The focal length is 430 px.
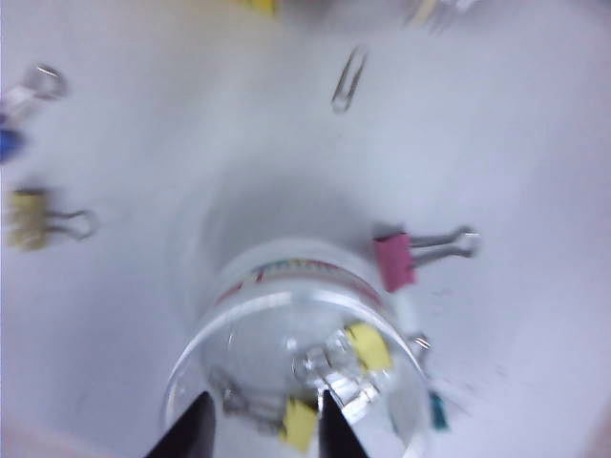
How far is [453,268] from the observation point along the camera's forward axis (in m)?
0.216

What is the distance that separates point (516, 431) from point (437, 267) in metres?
0.105

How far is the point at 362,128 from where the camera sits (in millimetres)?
200

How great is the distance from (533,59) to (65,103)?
0.210 metres

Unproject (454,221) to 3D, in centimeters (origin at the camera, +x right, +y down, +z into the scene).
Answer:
(7.0, -0.3, 21.1)

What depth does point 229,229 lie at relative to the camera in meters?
0.208

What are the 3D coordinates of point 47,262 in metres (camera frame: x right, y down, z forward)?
(-0.126, 0.017, 0.208)

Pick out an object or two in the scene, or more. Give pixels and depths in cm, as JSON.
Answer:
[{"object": "pink clip", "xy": [397, 263], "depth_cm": 20.6}]

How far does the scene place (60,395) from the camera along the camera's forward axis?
222 mm

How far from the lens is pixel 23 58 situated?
0.188m

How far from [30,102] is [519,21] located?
0.219m

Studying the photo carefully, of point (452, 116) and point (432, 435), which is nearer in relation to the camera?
point (452, 116)

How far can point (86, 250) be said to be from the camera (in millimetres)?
208

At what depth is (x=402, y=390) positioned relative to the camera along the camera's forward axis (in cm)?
22.8

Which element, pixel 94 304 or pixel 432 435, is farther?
pixel 432 435

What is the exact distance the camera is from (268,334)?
220 mm

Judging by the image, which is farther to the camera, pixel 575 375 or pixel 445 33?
pixel 575 375

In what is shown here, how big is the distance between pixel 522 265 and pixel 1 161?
25.1cm
